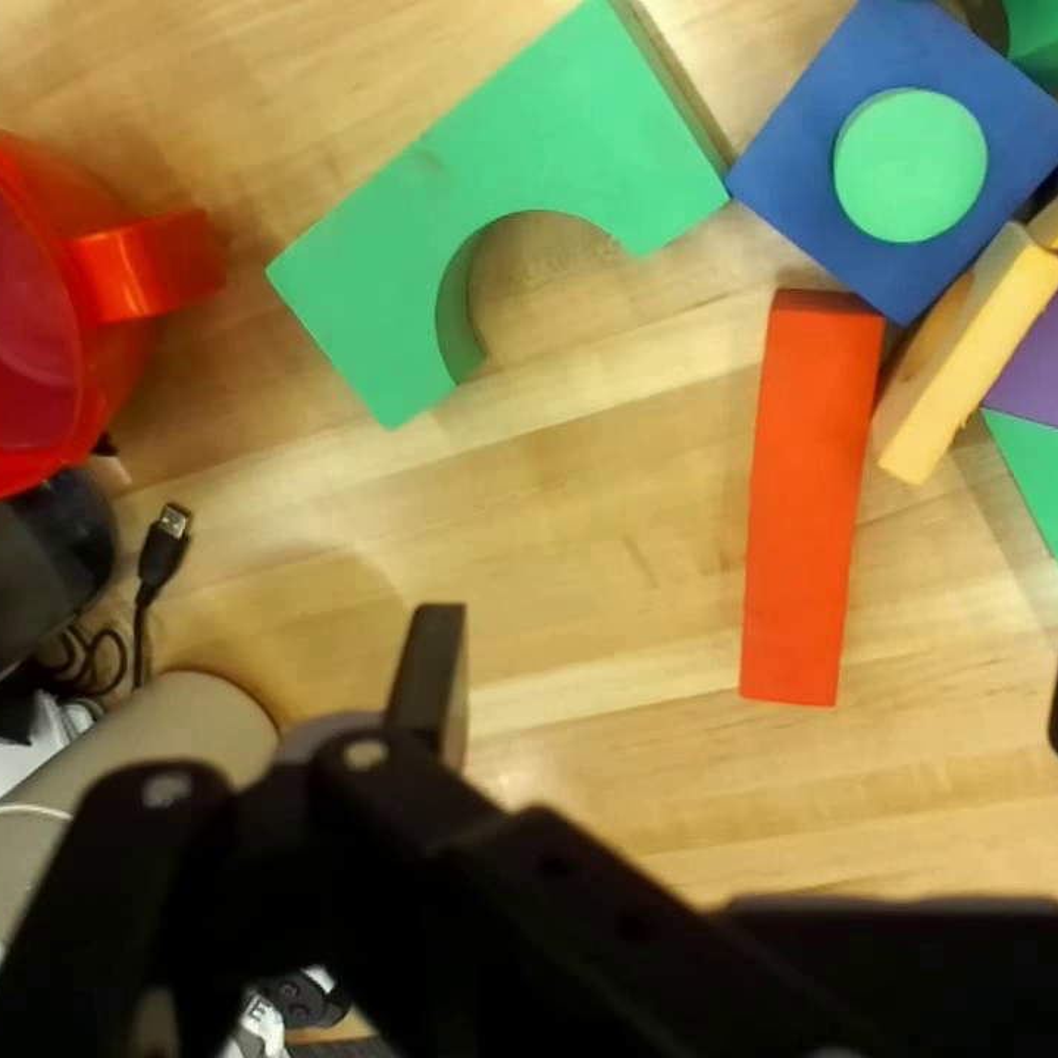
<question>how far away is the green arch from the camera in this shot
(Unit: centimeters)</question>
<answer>35.5 centimetres</answer>
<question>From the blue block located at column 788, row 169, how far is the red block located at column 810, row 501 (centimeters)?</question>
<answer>11.2 centimetres</answer>
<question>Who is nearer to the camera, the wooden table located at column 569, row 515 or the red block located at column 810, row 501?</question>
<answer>the red block</answer>
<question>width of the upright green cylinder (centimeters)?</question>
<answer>3.9 centimetres</answer>
